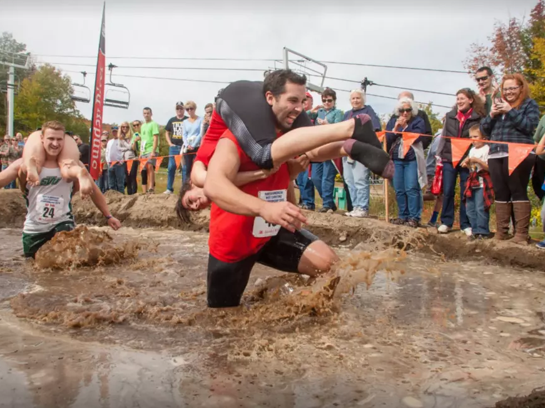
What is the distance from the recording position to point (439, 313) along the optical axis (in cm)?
401

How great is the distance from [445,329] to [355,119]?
175 centimetres

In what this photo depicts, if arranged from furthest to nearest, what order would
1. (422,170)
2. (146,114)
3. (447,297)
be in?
(146,114)
(422,170)
(447,297)

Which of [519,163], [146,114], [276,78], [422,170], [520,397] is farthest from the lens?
[146,114]

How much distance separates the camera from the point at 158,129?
11657 millimetres

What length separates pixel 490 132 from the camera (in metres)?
6.44

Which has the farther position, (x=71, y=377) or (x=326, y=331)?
(x=326, y=331)

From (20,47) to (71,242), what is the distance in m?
28.3

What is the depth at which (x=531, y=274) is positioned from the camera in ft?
18.0

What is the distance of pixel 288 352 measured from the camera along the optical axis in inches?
121

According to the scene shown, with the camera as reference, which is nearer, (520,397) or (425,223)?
(520,397)

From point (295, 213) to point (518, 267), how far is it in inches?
165

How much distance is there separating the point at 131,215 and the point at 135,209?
0.54 feet

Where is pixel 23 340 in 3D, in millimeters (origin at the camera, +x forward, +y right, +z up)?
(3212, -1618, -886)

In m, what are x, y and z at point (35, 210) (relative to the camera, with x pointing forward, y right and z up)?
(5.84, -2.80, -0.08)

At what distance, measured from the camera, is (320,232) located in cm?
748

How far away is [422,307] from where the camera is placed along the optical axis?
418 cm

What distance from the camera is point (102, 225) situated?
1026 centimetres

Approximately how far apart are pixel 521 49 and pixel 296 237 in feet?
80.9

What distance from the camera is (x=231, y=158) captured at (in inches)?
123

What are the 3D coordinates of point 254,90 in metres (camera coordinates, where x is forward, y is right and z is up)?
(3.32, -0.12, 0.76)

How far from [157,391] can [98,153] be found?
9433mm

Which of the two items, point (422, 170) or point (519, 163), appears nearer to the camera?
point (519, 163)
